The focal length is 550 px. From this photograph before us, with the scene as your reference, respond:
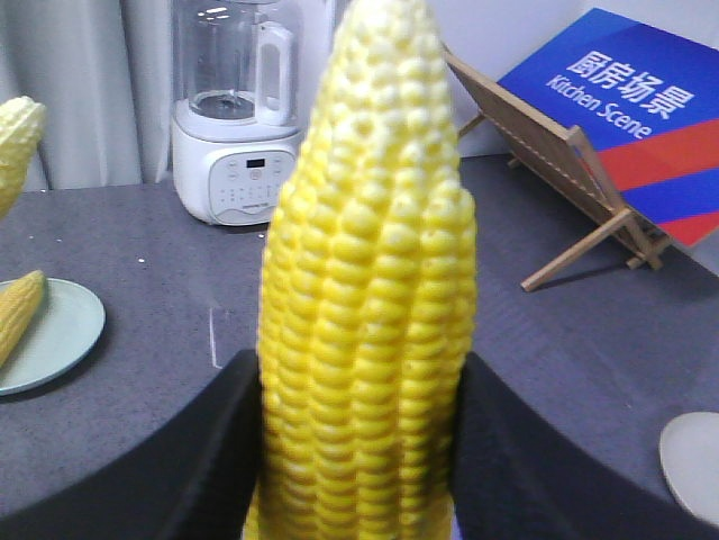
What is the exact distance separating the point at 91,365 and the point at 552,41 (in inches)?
40.83

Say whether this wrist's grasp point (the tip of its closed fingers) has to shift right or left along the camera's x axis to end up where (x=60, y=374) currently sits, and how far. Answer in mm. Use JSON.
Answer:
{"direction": "left", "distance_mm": 335}

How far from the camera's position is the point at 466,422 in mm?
97

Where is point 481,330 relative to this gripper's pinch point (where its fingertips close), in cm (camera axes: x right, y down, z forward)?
(17.1, 8.9, 68.6)

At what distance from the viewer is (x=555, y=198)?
3.835 feet

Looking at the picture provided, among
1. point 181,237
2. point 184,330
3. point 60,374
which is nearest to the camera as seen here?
point 60,374

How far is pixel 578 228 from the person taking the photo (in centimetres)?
107.5

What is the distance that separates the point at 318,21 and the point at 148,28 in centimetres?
27.9

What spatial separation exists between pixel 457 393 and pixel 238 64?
2.815 feet

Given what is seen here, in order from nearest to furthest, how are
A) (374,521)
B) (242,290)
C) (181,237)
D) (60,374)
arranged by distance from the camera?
(374,521)
(60,374)
(242,290)
(181,237)

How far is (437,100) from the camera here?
9.1 centimetres

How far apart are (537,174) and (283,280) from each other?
48.63 inches

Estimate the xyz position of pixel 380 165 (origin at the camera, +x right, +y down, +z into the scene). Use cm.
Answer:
(0.3, -1.3, 8.9)

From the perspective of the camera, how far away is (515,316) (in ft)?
2.759

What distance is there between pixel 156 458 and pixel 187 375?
0.631 m

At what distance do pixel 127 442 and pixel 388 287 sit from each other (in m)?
0.589

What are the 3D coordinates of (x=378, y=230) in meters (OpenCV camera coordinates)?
(0.002, -0.003, 0.089)

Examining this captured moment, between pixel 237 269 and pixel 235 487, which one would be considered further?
pixel 237 269

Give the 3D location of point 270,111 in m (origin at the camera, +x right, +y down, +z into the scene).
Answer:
(-0.146, -0.214, 0.878)

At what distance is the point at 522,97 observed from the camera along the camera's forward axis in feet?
3.658

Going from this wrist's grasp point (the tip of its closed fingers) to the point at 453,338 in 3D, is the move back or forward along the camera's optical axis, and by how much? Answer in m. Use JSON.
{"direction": "back", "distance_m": 0.022}

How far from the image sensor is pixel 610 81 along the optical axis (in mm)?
1011

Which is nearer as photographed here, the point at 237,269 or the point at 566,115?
the point at 237,269

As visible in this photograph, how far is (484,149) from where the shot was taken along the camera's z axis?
50.87 inches

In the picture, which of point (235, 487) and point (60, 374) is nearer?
point (235, 487)

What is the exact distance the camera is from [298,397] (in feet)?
0.315

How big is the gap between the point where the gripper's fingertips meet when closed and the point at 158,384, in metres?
0.598
